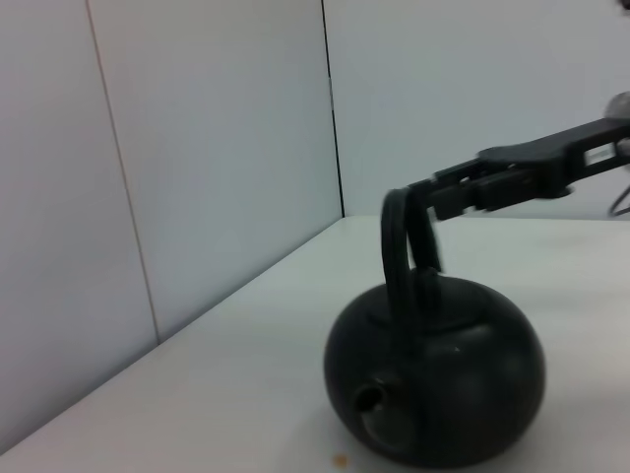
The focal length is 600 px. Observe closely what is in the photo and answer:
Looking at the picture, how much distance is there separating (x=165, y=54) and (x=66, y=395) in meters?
0.309

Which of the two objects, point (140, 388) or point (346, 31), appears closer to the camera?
point (140, 388)

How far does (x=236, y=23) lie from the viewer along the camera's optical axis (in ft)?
2.108

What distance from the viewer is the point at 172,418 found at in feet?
1.450

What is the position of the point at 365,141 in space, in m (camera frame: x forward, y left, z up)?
(0.844, -0.081, 0.137)

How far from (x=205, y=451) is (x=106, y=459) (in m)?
0.067

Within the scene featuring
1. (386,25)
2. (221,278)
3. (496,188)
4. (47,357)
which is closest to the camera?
(496,188)

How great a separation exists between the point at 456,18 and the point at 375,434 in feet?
1.870

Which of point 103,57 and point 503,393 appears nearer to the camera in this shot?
point 503,393

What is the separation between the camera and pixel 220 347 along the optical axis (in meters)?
0.542

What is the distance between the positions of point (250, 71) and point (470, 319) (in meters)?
0.436

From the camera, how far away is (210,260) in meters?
0.632

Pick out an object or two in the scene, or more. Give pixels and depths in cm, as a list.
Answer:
- teapot (439, 378): 31.6 cm
- handle (401, 245): 33.6 cm

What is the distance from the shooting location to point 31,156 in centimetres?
44.1

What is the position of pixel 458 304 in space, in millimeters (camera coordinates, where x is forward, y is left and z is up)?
(347, -86, -38)

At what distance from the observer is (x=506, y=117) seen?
0.751 meters

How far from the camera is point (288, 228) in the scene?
766 millimetres

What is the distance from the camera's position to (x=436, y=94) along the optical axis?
2.550ft
